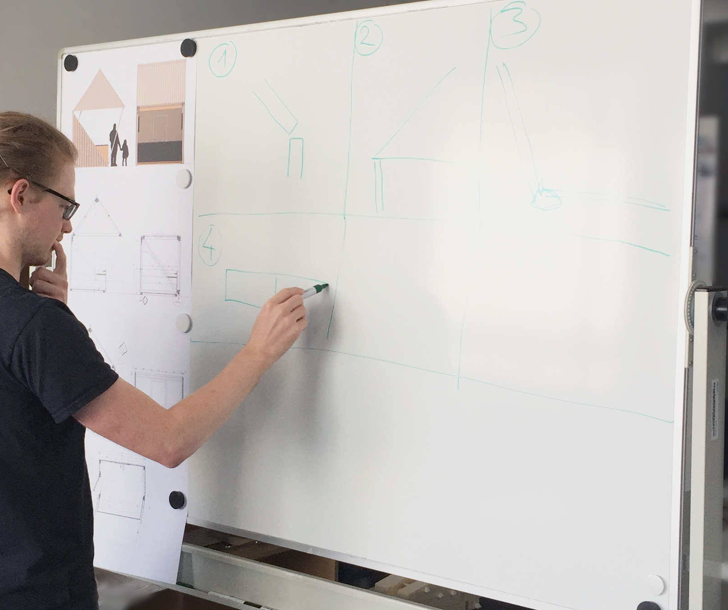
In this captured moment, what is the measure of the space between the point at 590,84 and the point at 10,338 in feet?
2.49

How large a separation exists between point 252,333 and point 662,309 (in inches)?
23.3

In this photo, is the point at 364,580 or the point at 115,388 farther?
the point at 364,580

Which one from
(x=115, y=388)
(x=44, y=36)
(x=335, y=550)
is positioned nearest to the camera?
(x=115, y=388)

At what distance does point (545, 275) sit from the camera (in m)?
1.27

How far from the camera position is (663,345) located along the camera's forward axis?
1182mm

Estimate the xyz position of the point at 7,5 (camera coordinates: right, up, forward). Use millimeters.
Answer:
(-1147, 965, 3240)

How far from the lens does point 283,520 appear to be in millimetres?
1535

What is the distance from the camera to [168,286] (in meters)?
1.69

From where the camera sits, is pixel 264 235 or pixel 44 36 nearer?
pixel 264 235

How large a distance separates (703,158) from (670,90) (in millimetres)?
3126

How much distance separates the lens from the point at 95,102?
1.82m

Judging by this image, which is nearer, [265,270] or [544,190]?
[544,190]

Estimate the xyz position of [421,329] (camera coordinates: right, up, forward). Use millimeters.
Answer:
(77, -34, 1373)

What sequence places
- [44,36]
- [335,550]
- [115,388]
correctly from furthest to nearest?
[44,36], [335,550], [115,388]

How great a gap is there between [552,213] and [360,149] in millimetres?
311

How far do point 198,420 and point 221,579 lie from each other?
394 mm

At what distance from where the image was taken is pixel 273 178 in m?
1.54

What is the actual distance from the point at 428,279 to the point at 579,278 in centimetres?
21

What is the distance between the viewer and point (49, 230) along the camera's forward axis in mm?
1373

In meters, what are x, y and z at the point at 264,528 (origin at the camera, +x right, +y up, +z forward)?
(-0.16, -0.35, 1.56)

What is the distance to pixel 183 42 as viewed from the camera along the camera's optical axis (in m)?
1.66

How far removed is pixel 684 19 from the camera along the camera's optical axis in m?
1.16
